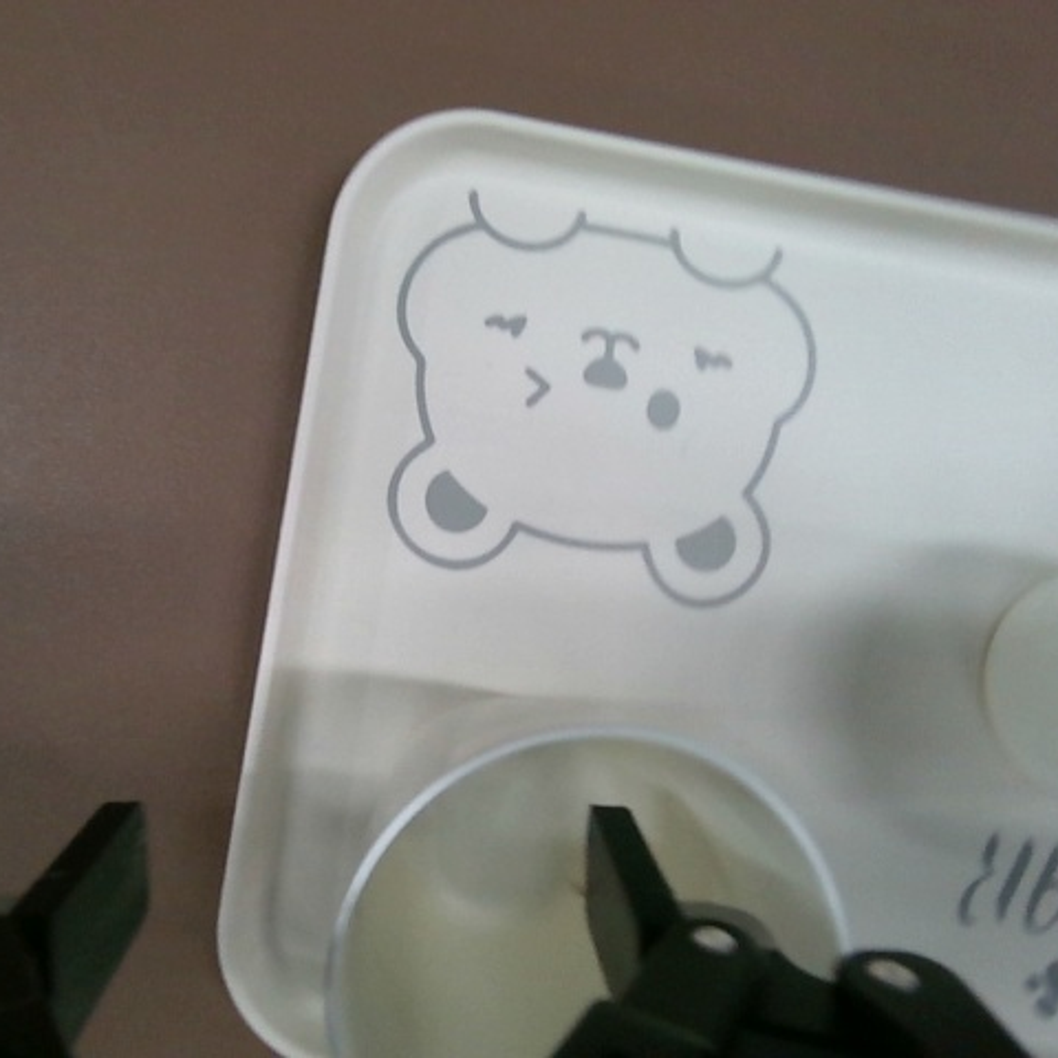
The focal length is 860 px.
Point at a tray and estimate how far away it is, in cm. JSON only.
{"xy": [688, 446], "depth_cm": 20.8}
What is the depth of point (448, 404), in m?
0.204
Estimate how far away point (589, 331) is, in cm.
20.7
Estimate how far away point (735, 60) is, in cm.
21.3
